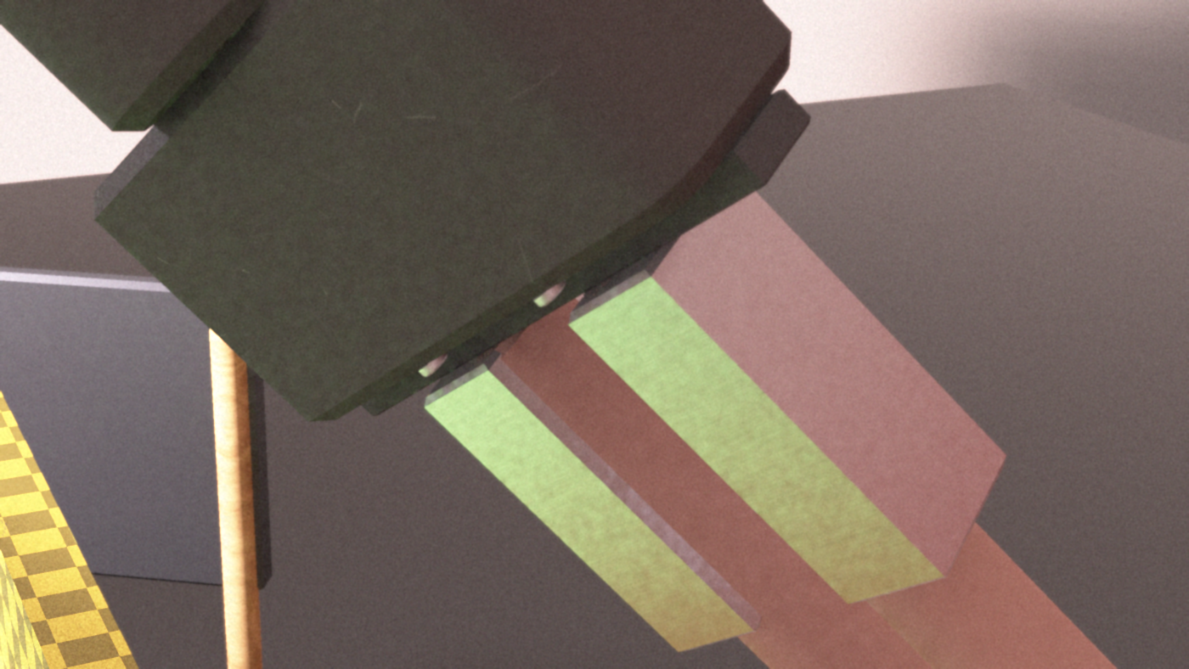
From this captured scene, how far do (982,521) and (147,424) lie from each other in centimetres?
182.7

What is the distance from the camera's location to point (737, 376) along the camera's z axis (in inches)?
9.76

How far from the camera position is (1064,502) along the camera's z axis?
3.081 meters

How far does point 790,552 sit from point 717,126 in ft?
0.313

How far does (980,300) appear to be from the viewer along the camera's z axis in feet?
13.206

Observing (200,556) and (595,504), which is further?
(200,556)

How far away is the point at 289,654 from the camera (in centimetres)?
256.7

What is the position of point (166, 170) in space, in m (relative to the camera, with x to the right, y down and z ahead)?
(-0.063, -0.024, 0.271)

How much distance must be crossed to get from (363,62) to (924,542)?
0.329ft

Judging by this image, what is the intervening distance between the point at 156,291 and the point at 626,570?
120.1 cm

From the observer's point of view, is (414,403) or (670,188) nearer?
(670,188)

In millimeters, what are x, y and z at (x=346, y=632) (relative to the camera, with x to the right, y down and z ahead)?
(-351, 424, 2627)

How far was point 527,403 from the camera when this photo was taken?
279 mm

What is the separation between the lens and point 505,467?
0.294 metres

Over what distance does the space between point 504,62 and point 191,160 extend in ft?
0.221

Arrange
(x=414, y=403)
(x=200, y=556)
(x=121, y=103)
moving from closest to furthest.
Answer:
(x=121, y=103)
(x=200, y=556)
(x=414, y=403)

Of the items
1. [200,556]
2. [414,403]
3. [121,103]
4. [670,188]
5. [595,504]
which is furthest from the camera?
[414,403]

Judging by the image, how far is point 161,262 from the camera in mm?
290

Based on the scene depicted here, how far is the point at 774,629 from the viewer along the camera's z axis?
0.958 feet

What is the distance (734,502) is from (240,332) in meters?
0.083

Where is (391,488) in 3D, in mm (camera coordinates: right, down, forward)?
(-336, 256, 3074)

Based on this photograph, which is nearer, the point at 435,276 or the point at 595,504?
the point at 435,276

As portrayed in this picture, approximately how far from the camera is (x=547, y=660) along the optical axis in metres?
2.569
